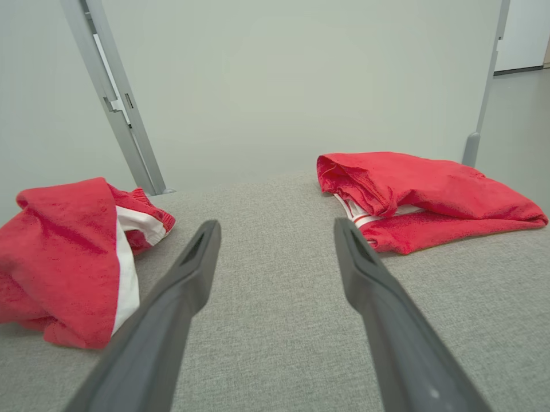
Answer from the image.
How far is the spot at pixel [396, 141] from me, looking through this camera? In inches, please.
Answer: 33.2in.
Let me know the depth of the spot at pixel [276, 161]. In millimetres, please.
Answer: About 809mm from the camera.
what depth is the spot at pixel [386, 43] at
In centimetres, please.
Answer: Its depth is about 70.8cm.
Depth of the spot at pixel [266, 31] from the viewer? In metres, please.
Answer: 0.651m, roughly.
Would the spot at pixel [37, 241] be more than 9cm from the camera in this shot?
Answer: yes
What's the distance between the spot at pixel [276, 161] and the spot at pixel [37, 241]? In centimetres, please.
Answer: Looks like 64.9cm.
